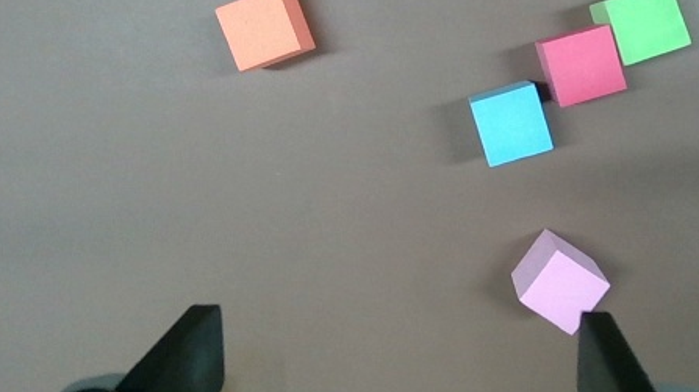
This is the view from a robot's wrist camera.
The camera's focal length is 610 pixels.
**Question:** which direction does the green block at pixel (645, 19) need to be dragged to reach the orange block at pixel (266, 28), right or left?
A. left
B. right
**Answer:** A.

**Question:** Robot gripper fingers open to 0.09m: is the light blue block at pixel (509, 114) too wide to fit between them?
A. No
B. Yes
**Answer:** A.

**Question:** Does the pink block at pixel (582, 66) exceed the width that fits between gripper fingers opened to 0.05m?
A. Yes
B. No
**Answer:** A.

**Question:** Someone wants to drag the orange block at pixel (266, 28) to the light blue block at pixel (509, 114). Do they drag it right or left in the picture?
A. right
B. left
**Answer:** A.

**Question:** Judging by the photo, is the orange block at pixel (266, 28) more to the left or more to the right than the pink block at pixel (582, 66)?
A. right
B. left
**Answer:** B.

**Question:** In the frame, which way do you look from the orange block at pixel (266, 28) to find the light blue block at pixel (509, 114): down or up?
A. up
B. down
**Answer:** B.

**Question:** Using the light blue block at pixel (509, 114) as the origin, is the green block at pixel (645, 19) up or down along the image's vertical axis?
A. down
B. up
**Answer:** B.

